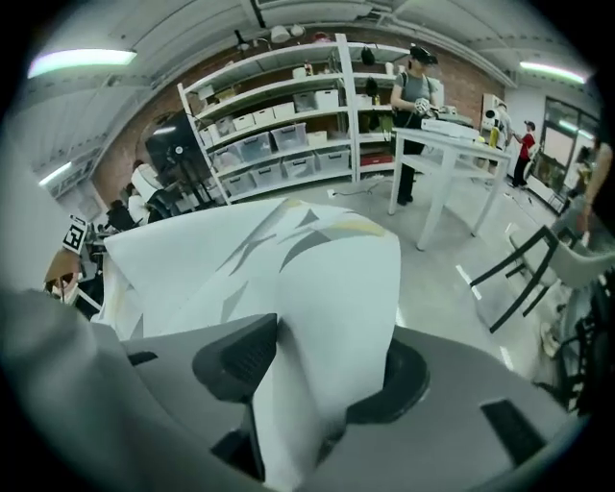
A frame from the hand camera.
the surface at (204, 189) depth estimate - 2.26 m
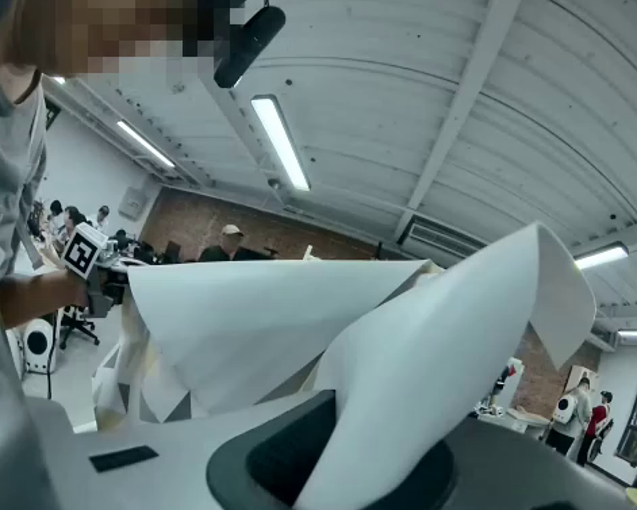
the surface at (317, 152) depth estimate - 2.35 m
